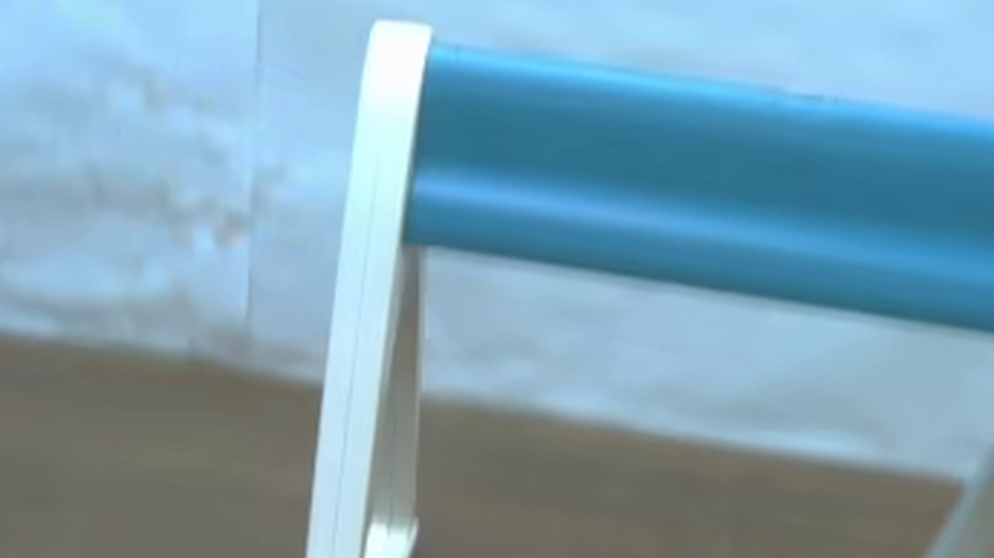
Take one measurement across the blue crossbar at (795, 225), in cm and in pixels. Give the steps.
Actual size ≈ 6.6 cm
Edge pixels: (786, 297), (813, 100)
Size in pixels = √((813 − 786)² + (297 − 100)²) = 199 px
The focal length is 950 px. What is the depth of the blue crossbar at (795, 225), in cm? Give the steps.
Distance = focal length × actual size / size in pixels = 950 × 6.6 / 199 = 31.5 cm
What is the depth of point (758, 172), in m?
0.322
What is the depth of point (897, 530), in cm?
60.3
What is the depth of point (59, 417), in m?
0.606
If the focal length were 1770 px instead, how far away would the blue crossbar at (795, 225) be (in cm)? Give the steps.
Distance = focal length × actual size / size in pixels = 1770 × 6.6 / 199 = 58.7 cm
